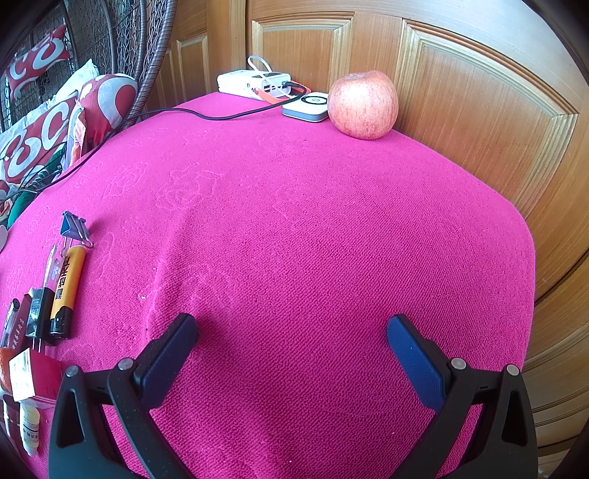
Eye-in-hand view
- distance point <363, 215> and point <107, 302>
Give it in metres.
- 0.167 m
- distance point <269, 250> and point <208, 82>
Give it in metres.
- 0.514 m
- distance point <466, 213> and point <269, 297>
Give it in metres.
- 0.166 m
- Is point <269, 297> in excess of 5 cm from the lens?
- yes
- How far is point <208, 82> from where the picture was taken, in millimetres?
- 401 mm
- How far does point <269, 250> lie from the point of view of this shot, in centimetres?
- 12.1 cm
